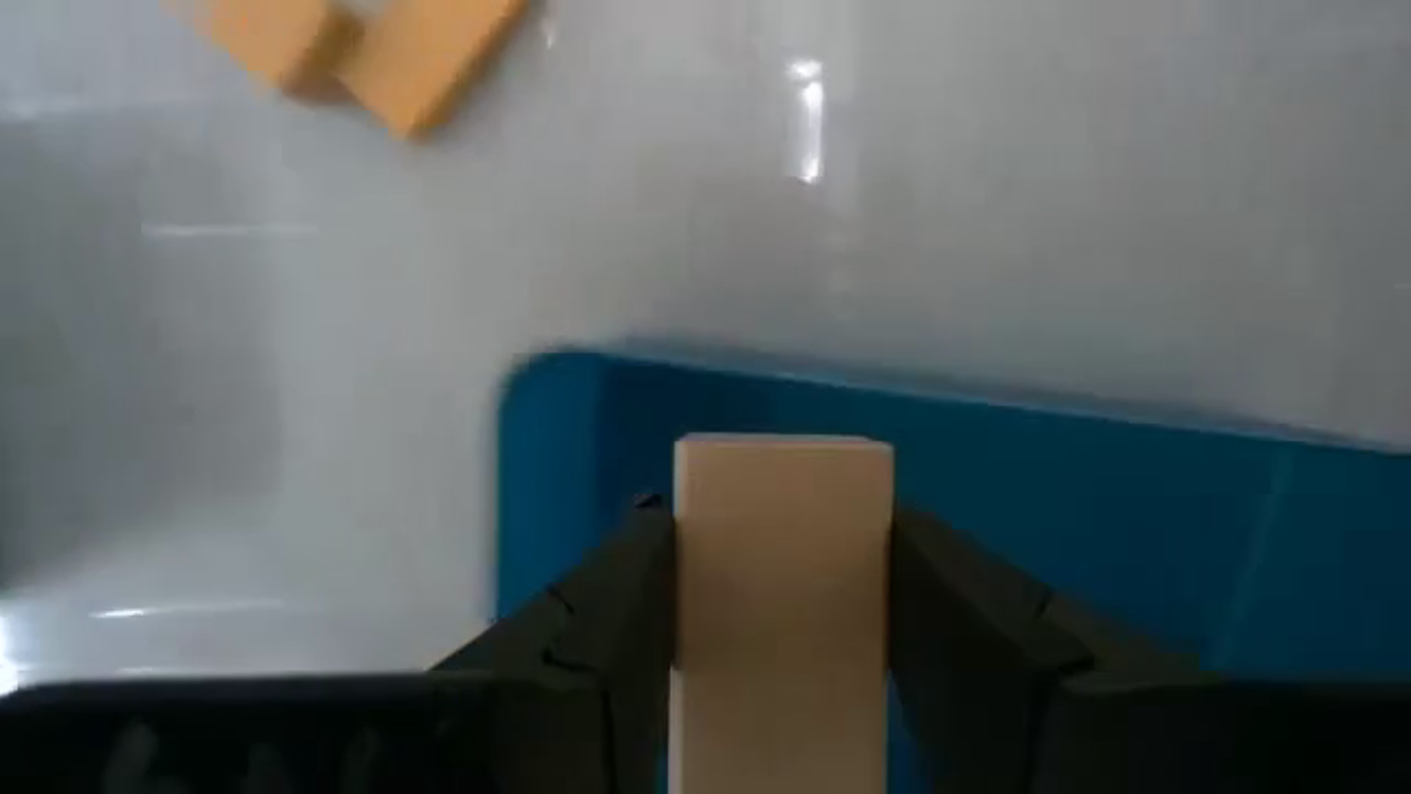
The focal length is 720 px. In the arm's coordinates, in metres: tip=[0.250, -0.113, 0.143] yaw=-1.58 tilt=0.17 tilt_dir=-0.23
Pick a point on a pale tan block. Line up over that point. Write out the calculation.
Pale tan block: pixel (781, 578)
Spot straight below the gripper: (777, 528)
Gap right in the image: about -0.001 m
Gap up in the image: about -0.003 m
Image right, in the arm's axes = (cos(yaw), sin(yaw)) = (cos(-1.58), sin(-1.58)) = (-0.009, -1.000)
Image up, in the arm's axes = (-sin(yaw), cos(yaw)) = (1.000, -0.009)
Move = gap right * image right + gap up * image up = -0.001 * (-0.009, -1.000) + (-0.003) * (1.000, -0.009) = (-0.003, 0.001) m
New position = tip + move = (0.250, -0.113) + (-0.003, 0.001) = (0.247, -0.112) m
Distance to move = sqrt((-0.003)^2 + 0.001^2) = 0.003 m
Lined up before moving (within 0.02 m)? 0.003 < 0.02, so yes
